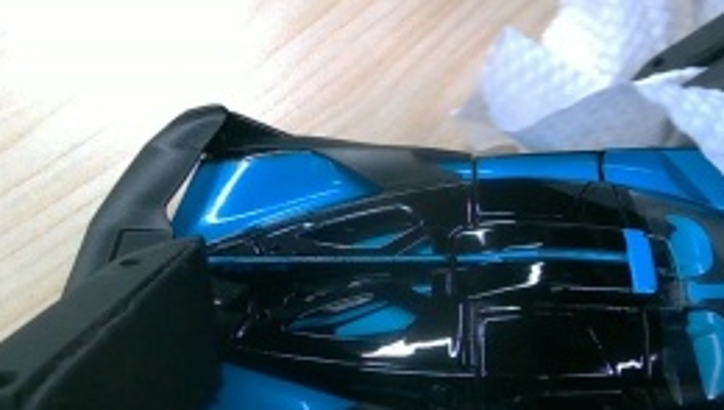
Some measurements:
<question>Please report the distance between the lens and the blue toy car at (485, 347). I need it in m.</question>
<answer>That's 0.089 m.</answer>
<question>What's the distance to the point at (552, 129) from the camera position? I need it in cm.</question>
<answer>Looks like 11.9 cm.</answer>
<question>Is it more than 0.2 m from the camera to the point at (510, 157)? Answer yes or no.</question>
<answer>no</answer>
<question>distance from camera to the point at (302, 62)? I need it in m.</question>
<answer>Maybe 0.177 m.</answer>
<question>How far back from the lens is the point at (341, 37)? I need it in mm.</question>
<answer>The camera is 182 mm from the point at (341, 37).</answer>
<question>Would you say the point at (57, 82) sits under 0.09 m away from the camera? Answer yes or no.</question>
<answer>no</answer>
